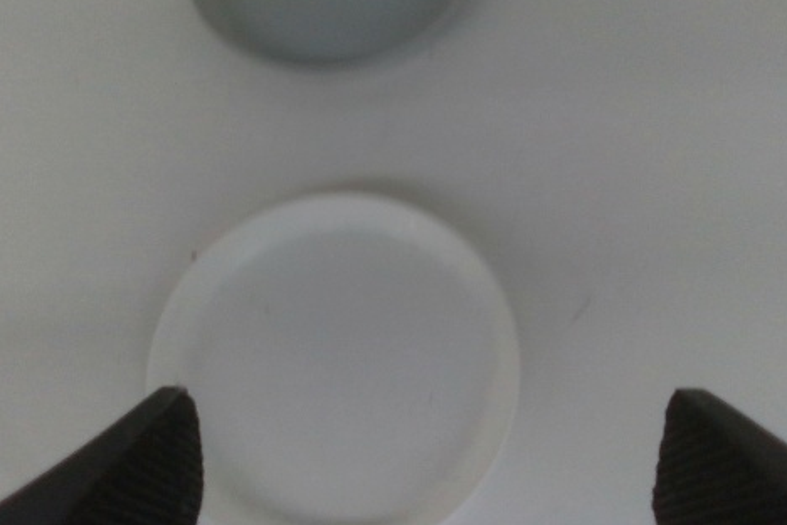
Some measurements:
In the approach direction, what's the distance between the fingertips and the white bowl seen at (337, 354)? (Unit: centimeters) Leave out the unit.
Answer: 25.0
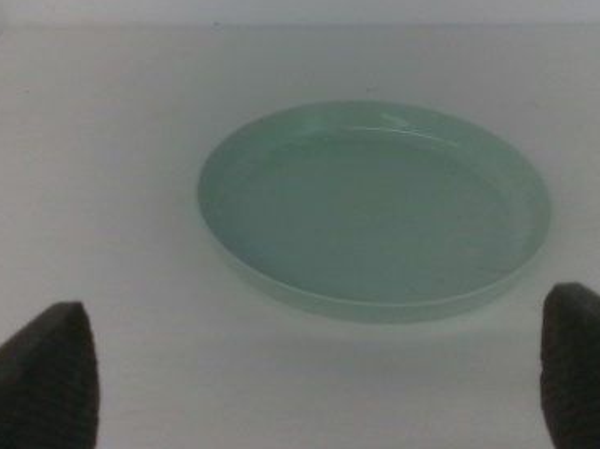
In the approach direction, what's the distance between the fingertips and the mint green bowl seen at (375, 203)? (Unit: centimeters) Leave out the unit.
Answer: 27.4
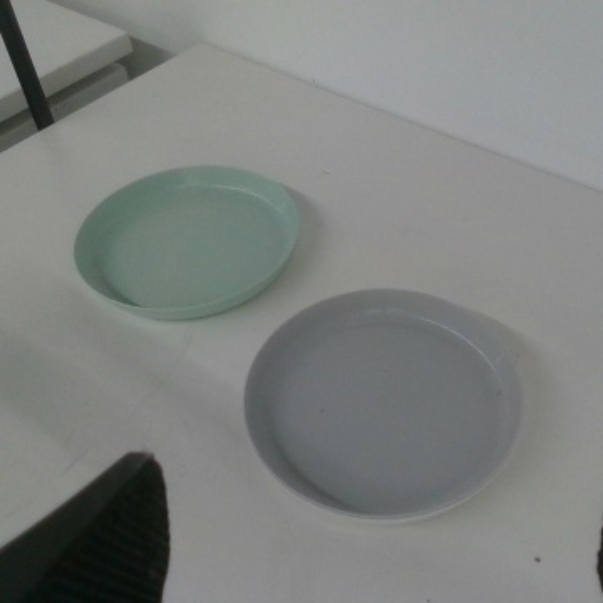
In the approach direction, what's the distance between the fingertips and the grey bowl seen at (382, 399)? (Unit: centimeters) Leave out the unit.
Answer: 36.4
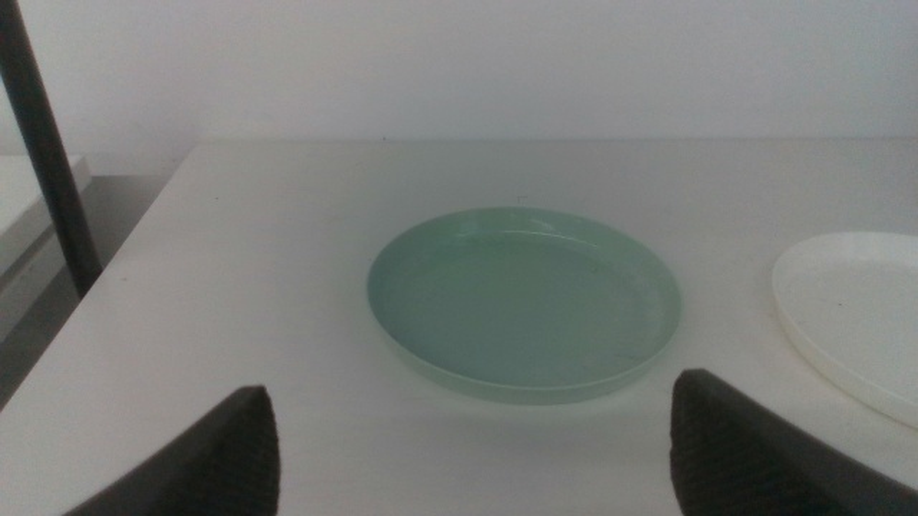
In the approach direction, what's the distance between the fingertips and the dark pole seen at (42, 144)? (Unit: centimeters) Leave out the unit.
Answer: 26.9
